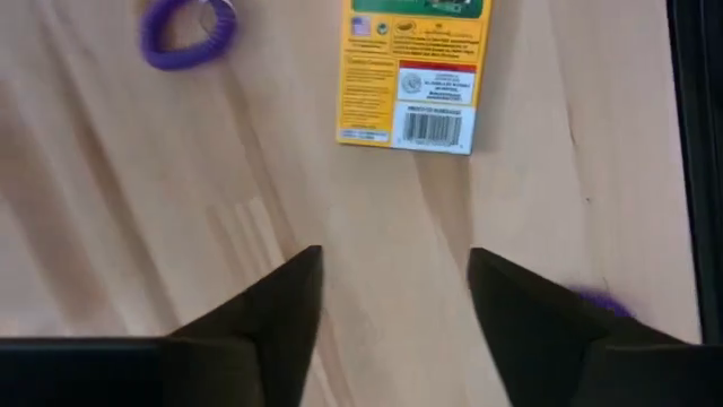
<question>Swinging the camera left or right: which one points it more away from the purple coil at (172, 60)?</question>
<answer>right</answer>
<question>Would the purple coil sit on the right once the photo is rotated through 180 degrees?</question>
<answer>yes</answer>
